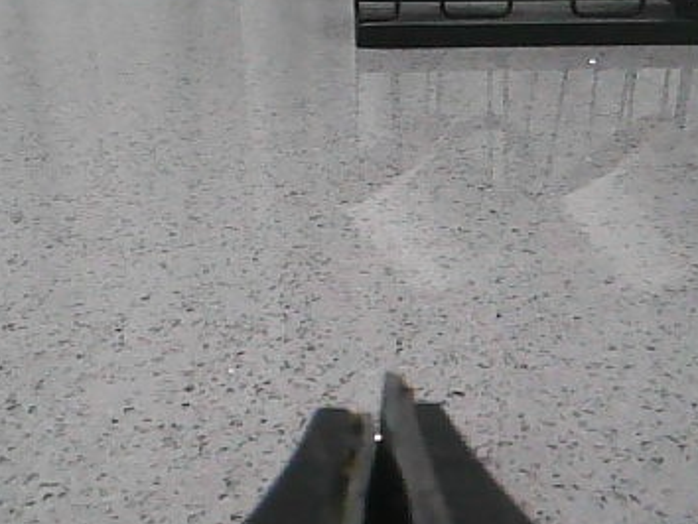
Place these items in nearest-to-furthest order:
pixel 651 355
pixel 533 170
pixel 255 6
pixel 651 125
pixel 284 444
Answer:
pixel 284 444, pixel 651 355, pixel 533 170, pixel 651 125, pixel 255 6

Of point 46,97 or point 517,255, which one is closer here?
point 517,255

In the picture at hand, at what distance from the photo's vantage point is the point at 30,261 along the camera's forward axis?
335mm

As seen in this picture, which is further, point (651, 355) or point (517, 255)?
point (517, 255)

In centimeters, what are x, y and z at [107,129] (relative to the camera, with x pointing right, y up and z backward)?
(-11.2, 6.2, -45.6)

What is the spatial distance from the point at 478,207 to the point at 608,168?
0.233 feet

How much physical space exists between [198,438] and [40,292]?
9.7 centimetres

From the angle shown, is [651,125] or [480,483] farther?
[651,125]

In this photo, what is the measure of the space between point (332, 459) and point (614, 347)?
19.9cm

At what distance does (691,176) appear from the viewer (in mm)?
395

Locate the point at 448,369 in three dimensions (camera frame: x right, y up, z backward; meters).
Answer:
(0.028, -0.030, -0.271)

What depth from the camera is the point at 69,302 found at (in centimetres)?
30.8

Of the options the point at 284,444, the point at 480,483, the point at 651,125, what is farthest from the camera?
the point at 651,125

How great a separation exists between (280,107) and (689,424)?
11.44 inches

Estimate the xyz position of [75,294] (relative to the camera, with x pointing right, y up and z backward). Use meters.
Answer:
(-0.087, -0.010, -0.313)

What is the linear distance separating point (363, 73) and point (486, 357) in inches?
11.47

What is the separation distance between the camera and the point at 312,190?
0.387 metres

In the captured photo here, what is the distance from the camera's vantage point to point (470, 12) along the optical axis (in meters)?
0.646

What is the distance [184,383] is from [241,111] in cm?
23.7

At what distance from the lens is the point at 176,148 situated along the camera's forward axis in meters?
0.431

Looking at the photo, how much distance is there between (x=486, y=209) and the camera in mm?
369

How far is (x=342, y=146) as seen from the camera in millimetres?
432

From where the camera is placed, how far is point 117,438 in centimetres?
24.5
